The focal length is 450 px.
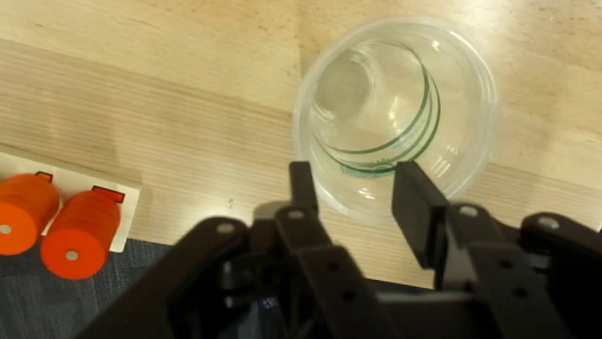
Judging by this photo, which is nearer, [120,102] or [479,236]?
[479,236]

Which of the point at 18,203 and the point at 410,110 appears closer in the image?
the point at 18,203

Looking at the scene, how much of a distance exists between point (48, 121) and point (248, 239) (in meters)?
0.243

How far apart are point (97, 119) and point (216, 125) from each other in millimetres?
80

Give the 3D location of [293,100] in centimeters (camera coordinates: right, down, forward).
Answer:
(-0.5, -4.8, 31.3)

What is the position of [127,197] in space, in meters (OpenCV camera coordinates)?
(-0.121, 0.019, 0.309)

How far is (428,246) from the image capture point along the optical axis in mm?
134

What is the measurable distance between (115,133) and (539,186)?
1.056 feet

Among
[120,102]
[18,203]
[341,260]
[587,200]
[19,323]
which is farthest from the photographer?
[19,323]

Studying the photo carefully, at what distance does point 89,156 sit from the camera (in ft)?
1.007

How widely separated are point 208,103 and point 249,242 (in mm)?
205

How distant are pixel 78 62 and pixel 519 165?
1.067 feet

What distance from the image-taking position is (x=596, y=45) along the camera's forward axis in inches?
12.95

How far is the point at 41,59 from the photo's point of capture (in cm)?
28.4

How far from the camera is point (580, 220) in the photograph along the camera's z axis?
37.6 centimetres

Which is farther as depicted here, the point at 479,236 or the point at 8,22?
the point at 8,22

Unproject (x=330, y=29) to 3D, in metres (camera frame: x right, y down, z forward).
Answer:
(0.020, -0.093, 0.301)

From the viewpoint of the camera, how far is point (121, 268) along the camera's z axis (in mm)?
1272

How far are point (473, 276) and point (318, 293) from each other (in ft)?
0.110

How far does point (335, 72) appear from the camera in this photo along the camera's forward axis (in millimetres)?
304

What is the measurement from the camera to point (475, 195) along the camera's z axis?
356 millimetres

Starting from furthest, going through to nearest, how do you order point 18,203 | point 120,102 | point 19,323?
point 19,323 > point 120,102 > point 18,203

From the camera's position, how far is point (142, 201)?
0.323 m
